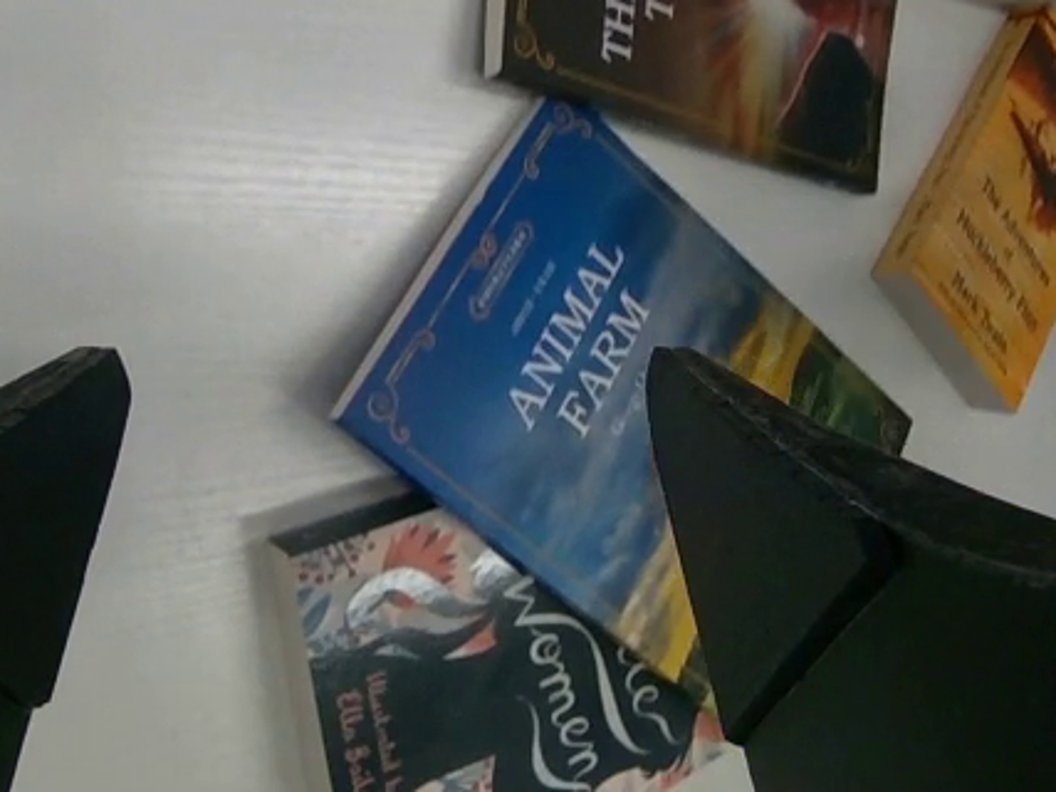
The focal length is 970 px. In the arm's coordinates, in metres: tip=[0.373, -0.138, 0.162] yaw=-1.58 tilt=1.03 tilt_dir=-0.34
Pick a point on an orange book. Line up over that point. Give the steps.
Orange book: at (983, 258)
Where the gripper would land: (155, 343)
Offset right in the image ≈ 0.375 m
Offset up in the image ≈ 0.033 m
Image right, in the arm's axes = (cos(yaw), sin(yaw)) = (cos(-1.58), sin(-1.58)) = (-0.009, -1.000)
Image up, in the arm's axes = (-sin(yaw), cos(yaw)) = (1.000, -0.009)
Move = offset right × image right + offset up × image up = 0.375 × (-0.009, -1.000) + 0.033 × (1.000, -0.009) = (0.030, -0.375) m
Target = tip + move = (0.373, -0.138) + (0.030, -0.375) = (0.403, -0.513) m
Distance to move = √(0.030² + (-0.375)²) = 0.376 m
Lined up to begin with (within 0.02 m)? 0.376 ≥ 0.02, so no
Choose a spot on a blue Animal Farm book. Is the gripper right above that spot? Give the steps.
Blue Animal Farm book: at (498, 389)
Where the gripper would land: (155, 343)
Offset right in the image ≈ 0.103 m
Offset up in the image ≈ -0.015 m
Image right, in the arm's axes = (cos(yaw), sin(yaw)) = (cos(-1.58), sin(-1.58)) = (-0.009, -1.000)
Image up, in the arm's axes = (-sin(yaw), cos(yaw)) = (1.000, -0.009)
Move = offset right × image right + offset up × image up = 0.103 × (-0.009, -1.000) + (-0.015) × (1.000, -0.009) = (-0.016, -0.103) m
Target = tip + move = (0.373, -0.138) + (-0.016, -0.103) = (0.357, -0.241) m
Distance to move = √((-0.016)² + (-0.103)²) = 0.104 m
Lined up (within 0.02 m)? 0.104 ≥ 0.02, so no
